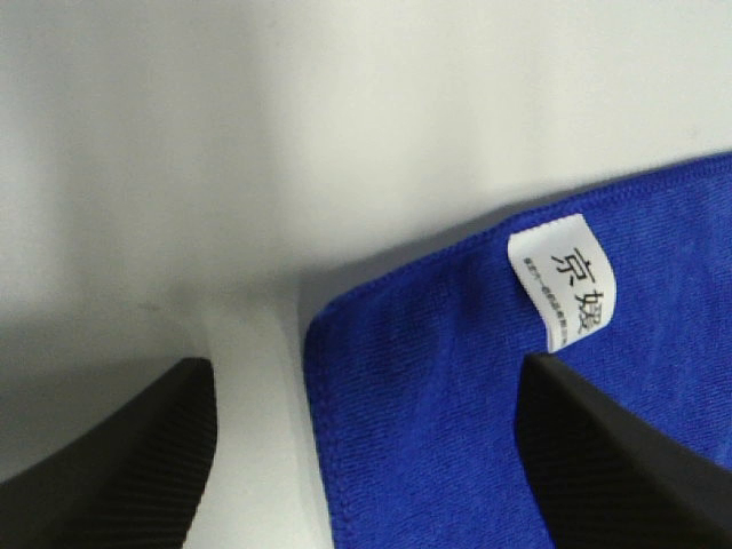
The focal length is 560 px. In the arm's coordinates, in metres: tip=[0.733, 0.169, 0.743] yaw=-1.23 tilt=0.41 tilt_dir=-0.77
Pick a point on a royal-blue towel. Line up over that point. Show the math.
Royal-blue towel: pixel (415, 353)
Going straight down, the gripper lands at: (336, 368)
Offset right in the image ≈ 0.022 m
Offset up in the image ≈ 0.001 m
Image right, in the arm's axes = (cos(yaw), sin(yaw)) = (cos(-1.23), sin(-1.23)) = (0.334, -0.942)
Image up, in the arm's axes = (-sin(yaw), cos(yaw)) = (0.942, 0.334)
Move = offset right * image right + offset up * image up = 0.022 * (0.334, -0.942) + 0.001 * (0.942, 0.334) = (0.008, -0.020) m
Goal = tip + move = (0.733, 0.169) + (0.008, -0.020) = (0.741, 0.149) m
Distance to move = sqrt(0.008^2 + (-0.020)^2) = 0.022 m
Lined up before the move (within 0.02 m)? 0.022 >= 0.02, so no
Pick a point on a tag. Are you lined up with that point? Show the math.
Tag: pixel (557, 257)
Going straight down, the gripper lands at: (336, 368)
Offset right in the image ≈ 0.062 m
Offset up in the image ≈ 0.025 m
Image right, in the arm's axes = (cos(yaw), sin(yaw)) = (cos(-1.23), sin(-1.23)) = (0.334, -0.942)
Image up, in the arm's axes = (-sin(yaw), cos(yaw)) = (0.942, 0.334)
Move = offset right * image right + offset up * image up = 0.062 * (0.334, -0.942) + 0.025 * (0.942, 0.334) = (0.044, -0.050) m
Goal = tip + move = (0.733, 0.169) + (0.044, -0.050) = (0.777, 0.119) m
Distance to move = sqrt(0.044^2 + (-0.050)^2) = 0.067 m
Lined up (within 0.02 m)? 0.067 >= 0.02, so no
